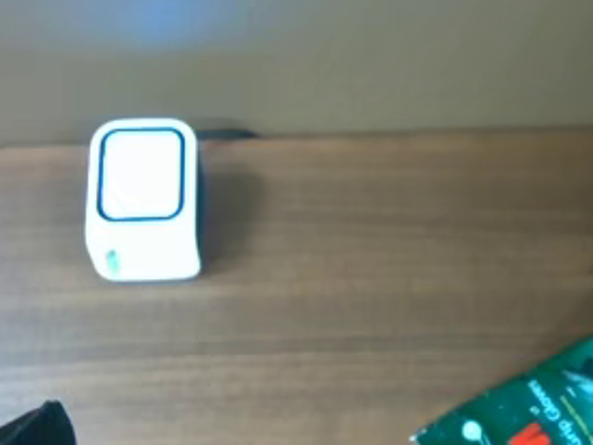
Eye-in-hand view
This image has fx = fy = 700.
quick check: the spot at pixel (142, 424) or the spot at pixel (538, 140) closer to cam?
spot at pixel (142, 424)
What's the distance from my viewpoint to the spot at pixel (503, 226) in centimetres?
65.8
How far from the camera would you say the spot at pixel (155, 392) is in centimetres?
59.7
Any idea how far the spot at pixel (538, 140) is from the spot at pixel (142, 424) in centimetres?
46.7
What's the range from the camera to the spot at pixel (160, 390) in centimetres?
59.8
